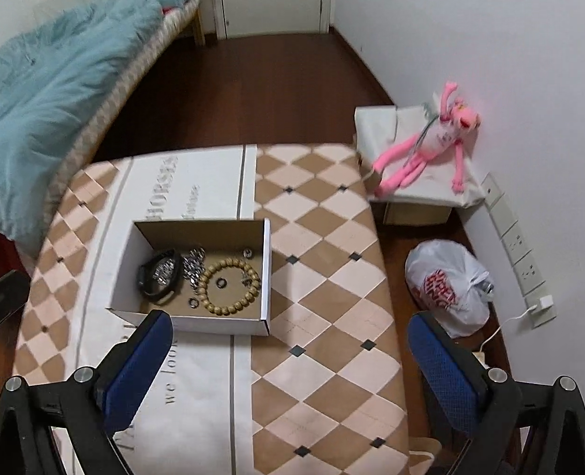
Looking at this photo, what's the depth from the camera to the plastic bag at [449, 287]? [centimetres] Around 61.8 cm.
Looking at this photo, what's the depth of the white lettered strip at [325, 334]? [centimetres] Around 32.5 cm.
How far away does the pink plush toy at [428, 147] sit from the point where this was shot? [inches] Around 30.8 in.
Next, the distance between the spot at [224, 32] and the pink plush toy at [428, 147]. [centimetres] Around 202.8 cm.
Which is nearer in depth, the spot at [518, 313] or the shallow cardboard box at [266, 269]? The shallow cardboard box at [266, 269].
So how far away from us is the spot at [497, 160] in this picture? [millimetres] Around 626 mm.
